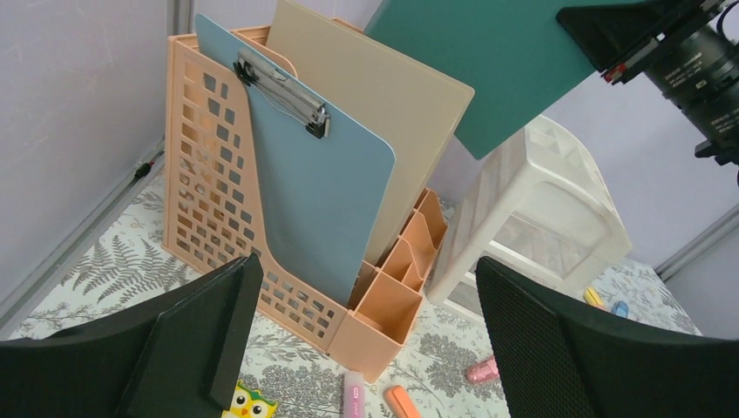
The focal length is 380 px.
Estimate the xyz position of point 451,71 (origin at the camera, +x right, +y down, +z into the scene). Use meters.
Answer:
(0.097, -0.170, 0.447)

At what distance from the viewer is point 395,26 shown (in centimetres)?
42.8

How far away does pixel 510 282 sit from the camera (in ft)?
0.366

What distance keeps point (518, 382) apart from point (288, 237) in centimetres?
32.3

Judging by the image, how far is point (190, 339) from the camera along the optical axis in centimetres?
9.2

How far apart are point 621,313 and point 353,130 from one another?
2.362 ft

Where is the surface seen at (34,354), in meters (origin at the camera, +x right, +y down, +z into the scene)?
(-0.046, 0.019, 0.050)

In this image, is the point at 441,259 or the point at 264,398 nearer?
the point at 264,398

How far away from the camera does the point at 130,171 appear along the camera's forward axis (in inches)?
23.89

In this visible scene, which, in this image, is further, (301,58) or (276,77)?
(301,58)

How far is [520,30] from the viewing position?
0.406m

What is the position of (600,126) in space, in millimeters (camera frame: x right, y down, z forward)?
(446, -168, 721)

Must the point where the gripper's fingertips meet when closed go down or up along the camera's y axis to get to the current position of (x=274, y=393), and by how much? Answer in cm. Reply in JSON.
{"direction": "down", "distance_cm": 17.5}

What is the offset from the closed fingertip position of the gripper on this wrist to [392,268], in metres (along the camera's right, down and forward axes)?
(0.031, 0.058, 0.367)

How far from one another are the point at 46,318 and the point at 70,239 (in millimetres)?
140

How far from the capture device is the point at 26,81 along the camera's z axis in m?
0.354

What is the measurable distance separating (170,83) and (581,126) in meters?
0.707

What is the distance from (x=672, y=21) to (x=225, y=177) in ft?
1.434

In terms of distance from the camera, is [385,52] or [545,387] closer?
[545,387]

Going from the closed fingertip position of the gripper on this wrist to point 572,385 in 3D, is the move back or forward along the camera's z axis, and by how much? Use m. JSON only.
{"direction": "back", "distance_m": 0.072}

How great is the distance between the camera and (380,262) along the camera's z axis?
50.9 cm

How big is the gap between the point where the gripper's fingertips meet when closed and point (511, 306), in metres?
0.059

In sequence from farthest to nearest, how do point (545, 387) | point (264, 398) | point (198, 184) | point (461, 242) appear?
point (461, 242), point (198, 184), point (264, 398), point (545, 387)

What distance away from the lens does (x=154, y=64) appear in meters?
0.587

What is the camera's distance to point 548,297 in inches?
3.81

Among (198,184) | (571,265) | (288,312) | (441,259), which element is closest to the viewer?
(198,184)

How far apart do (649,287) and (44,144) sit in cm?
112.2
